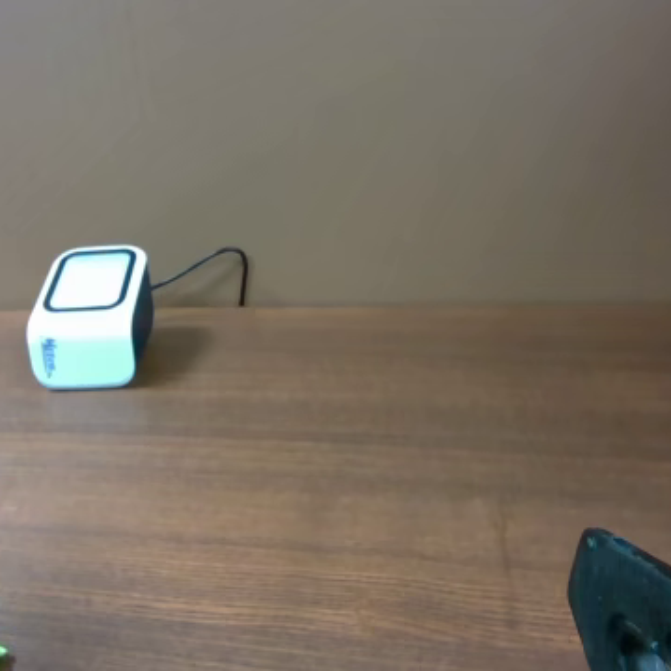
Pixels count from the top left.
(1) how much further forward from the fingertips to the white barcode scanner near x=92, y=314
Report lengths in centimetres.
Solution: 38.1 centimetres ahead.
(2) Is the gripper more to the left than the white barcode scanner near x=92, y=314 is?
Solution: nope
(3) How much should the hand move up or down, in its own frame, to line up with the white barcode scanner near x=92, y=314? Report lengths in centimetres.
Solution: Move 11.9 centimetres down.
